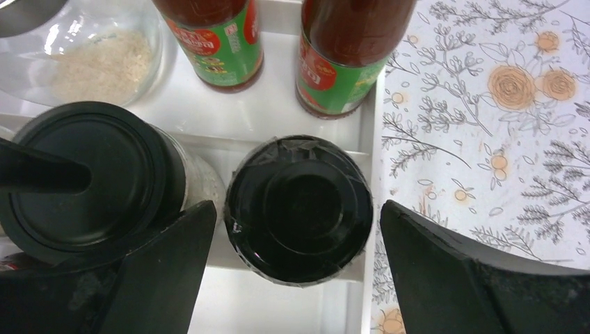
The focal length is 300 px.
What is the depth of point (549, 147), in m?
0.238
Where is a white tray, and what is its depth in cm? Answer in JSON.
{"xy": [220, 122], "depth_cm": 23.0}
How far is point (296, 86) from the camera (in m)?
0.227
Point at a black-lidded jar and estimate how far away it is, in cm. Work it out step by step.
Position in the image: (298, 213)
Opposite edges: (242, 260), (352, 160)
Apparent size = √((352 - 242)² + (260 - 160)²) = 149 px
Actual size ≈ 5.3 cm
Depth = focal length · actual size / apparent size = 300 · 5.3 / 149 = 10.7 cm
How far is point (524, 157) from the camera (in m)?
0.235
